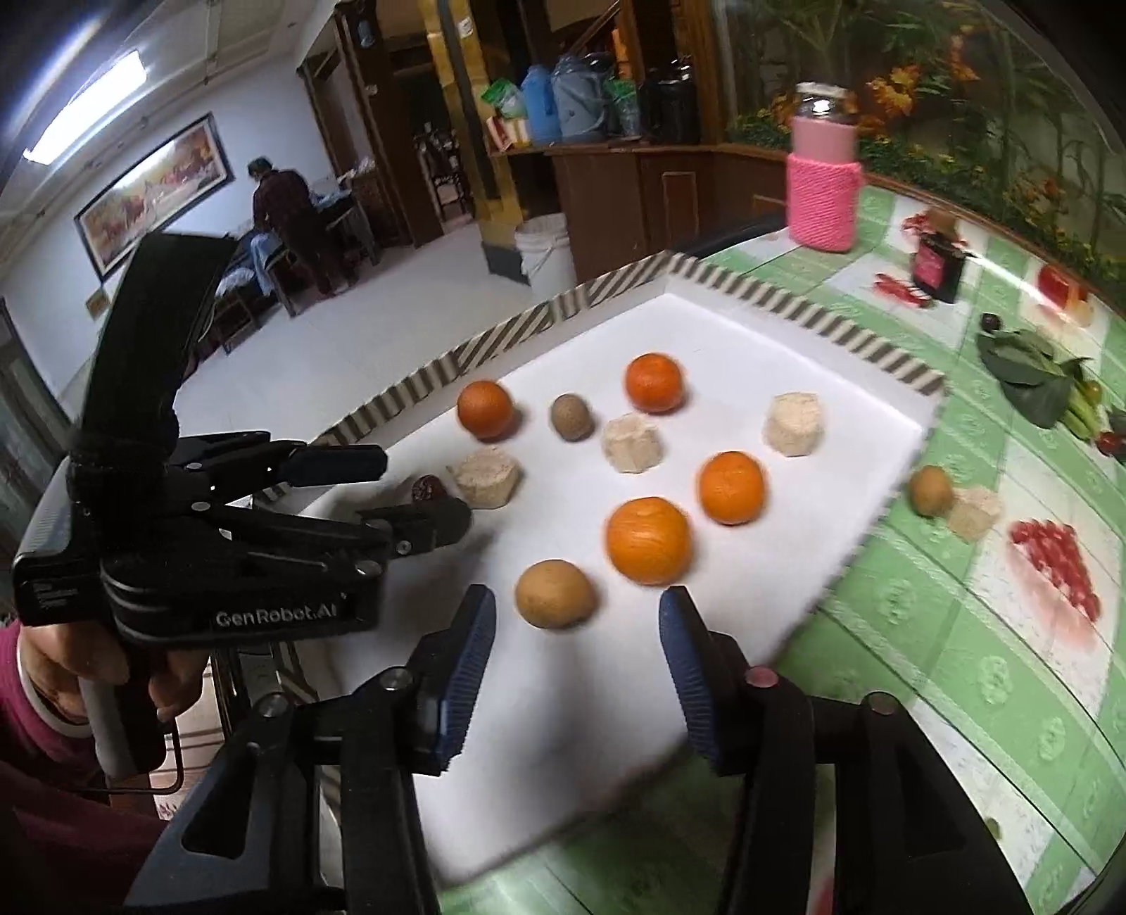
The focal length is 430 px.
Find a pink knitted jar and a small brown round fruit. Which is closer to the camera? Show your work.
Pink knitted jar: pixel (823, 192), depth ≈ 29.8 cm
Small brown round fruit: pixel (557, 595), depth ≈ 14.8 cm
Comparison: 14.8 < 29.8
Answer: small brown round fruit
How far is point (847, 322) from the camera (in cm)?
20.1
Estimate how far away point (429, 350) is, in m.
1.805
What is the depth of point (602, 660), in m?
0.150
